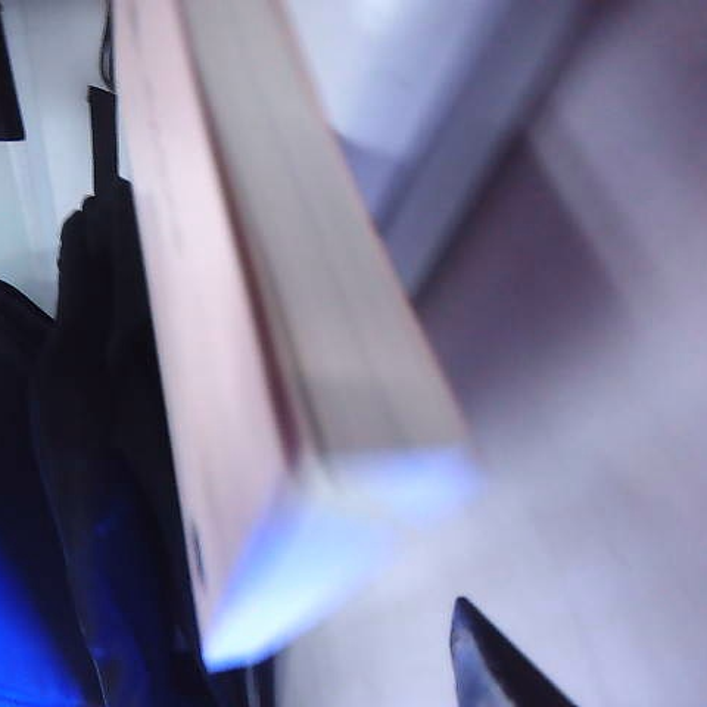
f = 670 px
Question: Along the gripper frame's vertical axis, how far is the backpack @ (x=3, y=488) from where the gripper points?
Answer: 0.232 m down

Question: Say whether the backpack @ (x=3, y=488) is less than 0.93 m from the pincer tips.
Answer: yes

